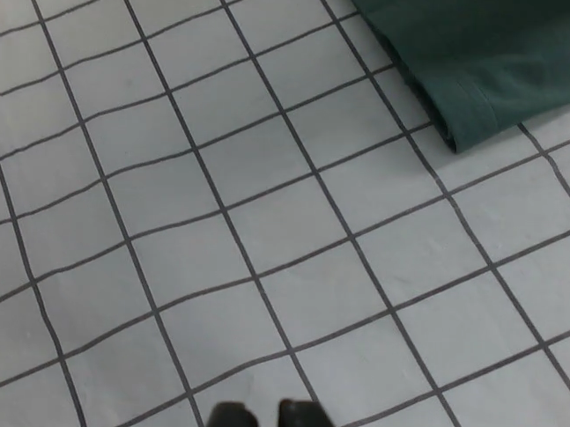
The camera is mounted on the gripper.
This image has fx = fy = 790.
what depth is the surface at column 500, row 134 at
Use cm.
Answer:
Maybe 38.2cm.
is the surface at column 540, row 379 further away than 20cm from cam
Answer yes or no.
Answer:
yes
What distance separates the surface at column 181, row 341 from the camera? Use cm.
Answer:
34.3cm, roughly.
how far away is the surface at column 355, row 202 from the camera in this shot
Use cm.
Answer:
37.2cm.
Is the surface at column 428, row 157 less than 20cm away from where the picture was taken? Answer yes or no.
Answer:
no
